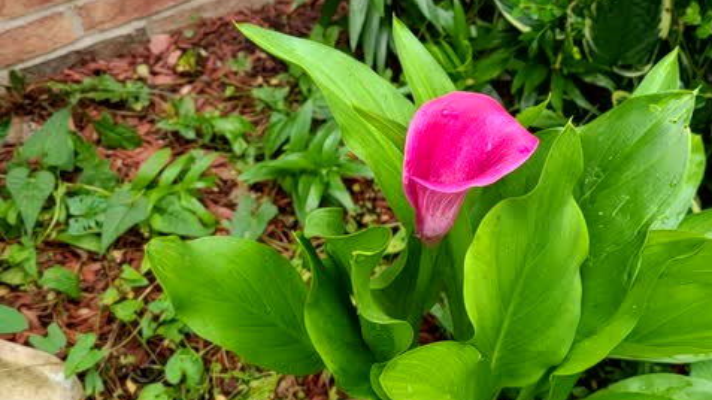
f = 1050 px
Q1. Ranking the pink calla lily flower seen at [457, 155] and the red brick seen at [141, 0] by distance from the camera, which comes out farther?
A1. The red brick

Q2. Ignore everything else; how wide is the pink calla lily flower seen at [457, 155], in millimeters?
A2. 74 mm

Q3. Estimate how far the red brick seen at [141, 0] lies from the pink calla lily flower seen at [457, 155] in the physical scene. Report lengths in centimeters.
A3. 82.2 cm

